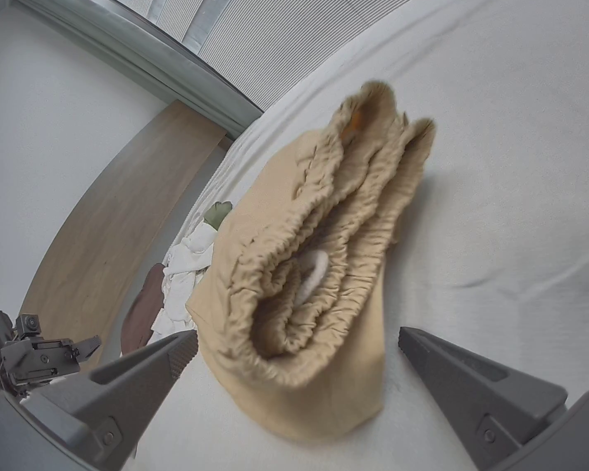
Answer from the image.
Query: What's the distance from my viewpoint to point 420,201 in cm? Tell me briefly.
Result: Seen from the camera, point 420,201 lies at a depth of 11.8 cm.
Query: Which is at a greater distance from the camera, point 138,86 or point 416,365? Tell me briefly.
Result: Of point 138,86 and point 416,365, the camera is farther from point 138,86.
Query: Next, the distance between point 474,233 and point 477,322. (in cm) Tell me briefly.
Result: Measured point to point, point 474,233 and point 477,322 are 4.2 cm apart.
